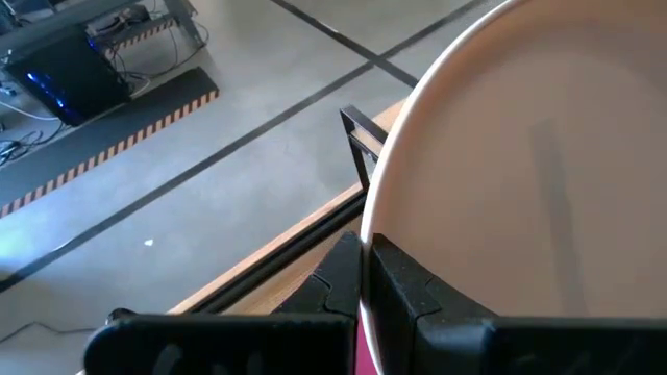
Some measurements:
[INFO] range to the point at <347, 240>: 3.9 in
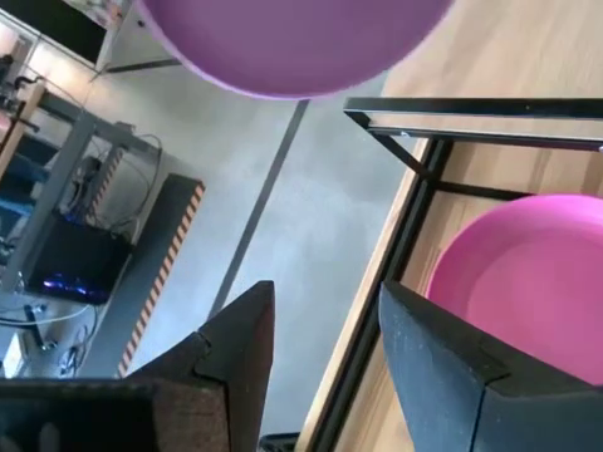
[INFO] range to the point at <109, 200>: 126.5 in
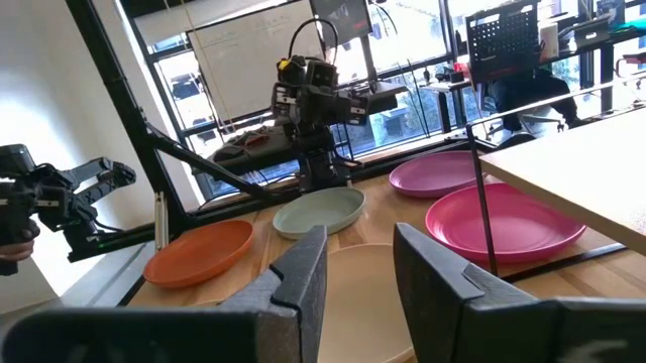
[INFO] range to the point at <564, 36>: 91.6 in
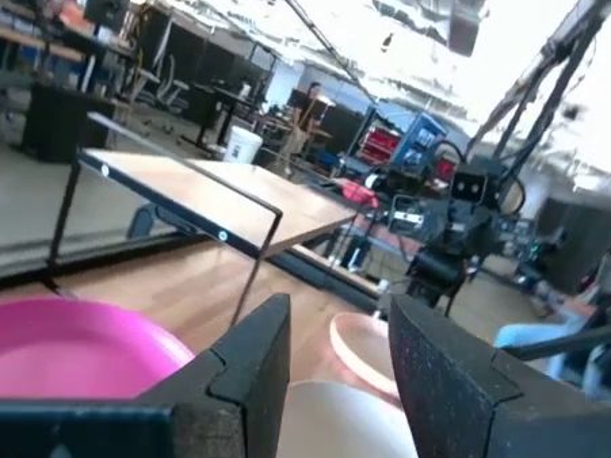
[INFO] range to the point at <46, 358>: 13.6 in
